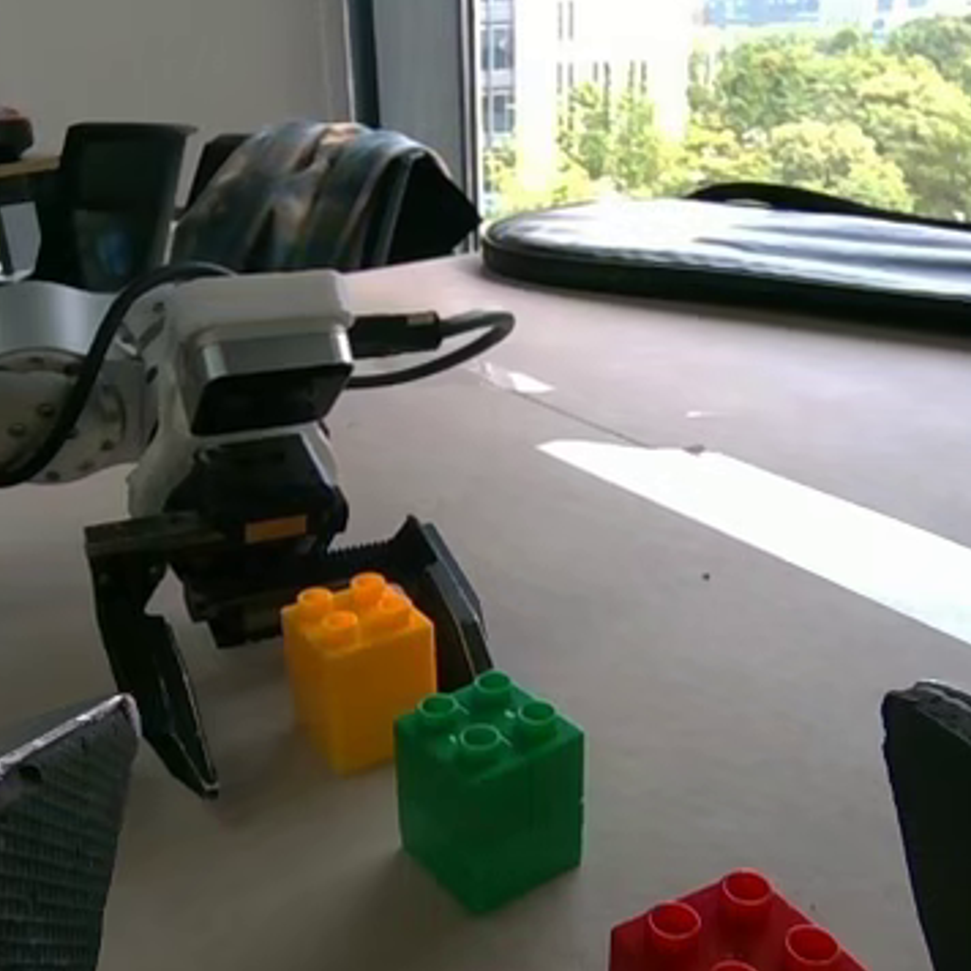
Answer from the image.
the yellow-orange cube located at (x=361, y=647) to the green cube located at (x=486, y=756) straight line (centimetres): 5.9
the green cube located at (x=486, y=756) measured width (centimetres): 4.1
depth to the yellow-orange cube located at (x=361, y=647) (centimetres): 27.3
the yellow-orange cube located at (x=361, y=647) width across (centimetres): 3.9
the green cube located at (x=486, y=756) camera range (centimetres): 22.6
